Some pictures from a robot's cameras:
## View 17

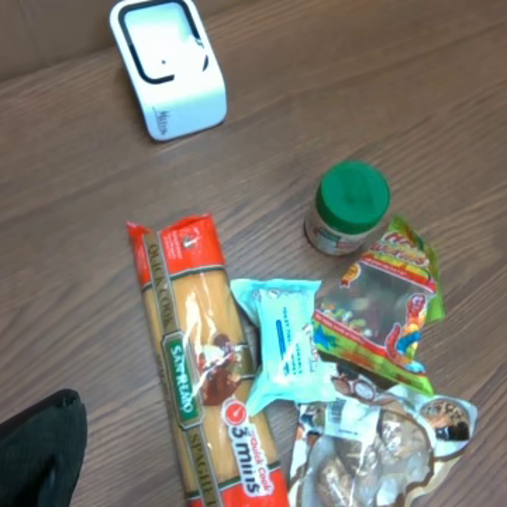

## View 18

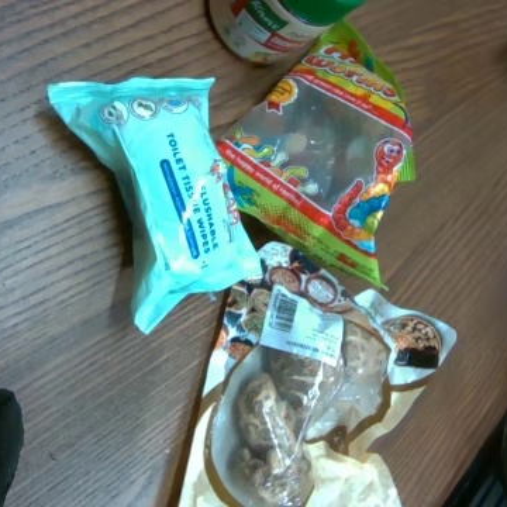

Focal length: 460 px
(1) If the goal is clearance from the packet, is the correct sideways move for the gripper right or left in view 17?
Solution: Left.
